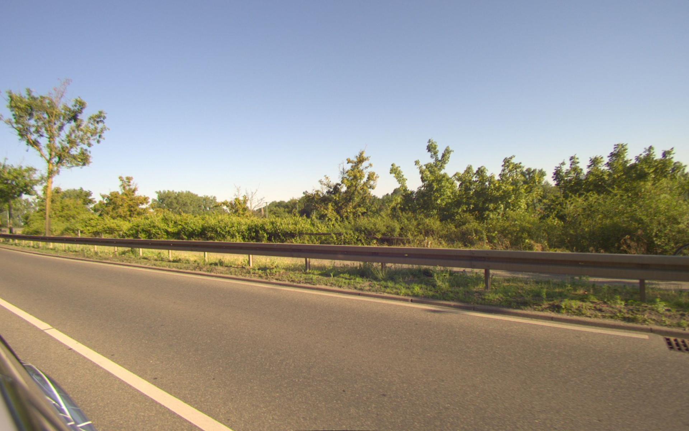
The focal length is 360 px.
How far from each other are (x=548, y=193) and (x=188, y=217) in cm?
1754

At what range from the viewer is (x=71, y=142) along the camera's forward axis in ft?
68.9

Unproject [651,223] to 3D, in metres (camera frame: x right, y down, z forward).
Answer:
(6.81, 0.19, 7.82)

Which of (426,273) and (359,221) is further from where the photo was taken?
(359,221)

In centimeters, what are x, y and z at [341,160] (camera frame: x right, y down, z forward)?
(11, -238, 1635)

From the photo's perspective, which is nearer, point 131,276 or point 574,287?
point 574,287

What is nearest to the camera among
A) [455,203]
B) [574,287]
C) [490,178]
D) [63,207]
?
[574,287]

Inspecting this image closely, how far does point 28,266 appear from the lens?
1250 cm

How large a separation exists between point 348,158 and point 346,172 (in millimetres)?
1228

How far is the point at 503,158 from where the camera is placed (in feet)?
38.1

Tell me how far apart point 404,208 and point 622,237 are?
6829 millimetres

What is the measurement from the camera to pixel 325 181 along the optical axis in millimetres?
15594

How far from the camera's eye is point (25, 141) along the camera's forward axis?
818 inches

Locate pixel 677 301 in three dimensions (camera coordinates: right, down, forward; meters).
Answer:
(4.67, 1.17, 4.94)

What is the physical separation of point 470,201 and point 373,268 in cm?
559

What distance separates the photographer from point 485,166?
1101 cm

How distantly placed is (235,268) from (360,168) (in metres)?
8.69

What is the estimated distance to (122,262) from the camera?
12182mm

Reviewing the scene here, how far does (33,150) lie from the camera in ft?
69.1

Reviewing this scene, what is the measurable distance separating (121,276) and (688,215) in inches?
531

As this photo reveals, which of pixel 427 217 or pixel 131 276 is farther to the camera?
pixel 427 217

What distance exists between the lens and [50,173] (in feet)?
70.1

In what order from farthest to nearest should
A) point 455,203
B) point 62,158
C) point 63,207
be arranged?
1. point 63,207
2. point 62,158
3. point 455,203
